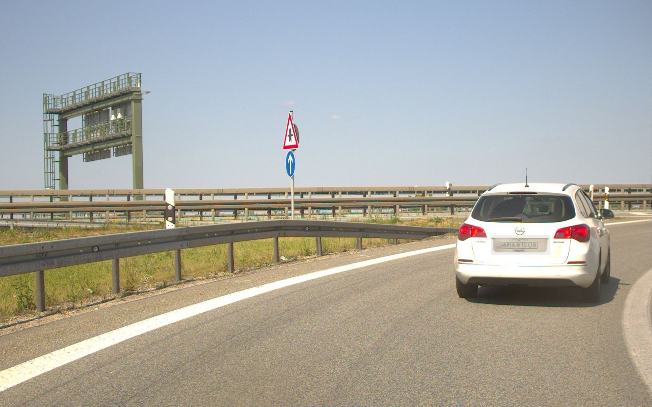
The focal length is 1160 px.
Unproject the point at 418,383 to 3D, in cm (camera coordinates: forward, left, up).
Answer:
(855, -69, -135)

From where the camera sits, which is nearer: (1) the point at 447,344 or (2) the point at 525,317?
(1) the point at 447,344

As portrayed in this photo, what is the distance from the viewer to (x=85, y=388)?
312 inches

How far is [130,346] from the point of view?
9.85 meters

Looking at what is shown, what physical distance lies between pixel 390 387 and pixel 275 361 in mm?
1283

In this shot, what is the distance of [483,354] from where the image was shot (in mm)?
10075

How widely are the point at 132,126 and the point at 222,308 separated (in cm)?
6807

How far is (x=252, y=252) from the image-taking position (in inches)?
827

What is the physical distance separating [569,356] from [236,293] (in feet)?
17.0

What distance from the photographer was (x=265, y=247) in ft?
75.1

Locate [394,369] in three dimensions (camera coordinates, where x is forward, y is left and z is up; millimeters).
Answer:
(9164, -556, -1331)

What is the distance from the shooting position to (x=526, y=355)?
1012cm

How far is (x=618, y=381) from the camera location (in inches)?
349

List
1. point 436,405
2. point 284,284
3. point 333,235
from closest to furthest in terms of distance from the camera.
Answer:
point 436,405 < point 284,284 < point 333,235

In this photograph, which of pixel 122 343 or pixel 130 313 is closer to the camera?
pixel 122 343

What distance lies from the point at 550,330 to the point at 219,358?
16.2 ft

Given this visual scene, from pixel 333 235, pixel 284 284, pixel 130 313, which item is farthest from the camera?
pixel 333 235

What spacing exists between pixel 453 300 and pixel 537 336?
9.99 ft

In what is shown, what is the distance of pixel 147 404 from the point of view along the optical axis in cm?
751

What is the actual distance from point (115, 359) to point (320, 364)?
162 centimetres

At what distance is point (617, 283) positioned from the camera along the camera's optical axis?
16.6 metres

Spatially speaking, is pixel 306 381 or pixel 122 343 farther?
pixel 122 343

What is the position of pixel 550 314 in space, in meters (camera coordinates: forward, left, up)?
(13.11, -2.55, -1.29)
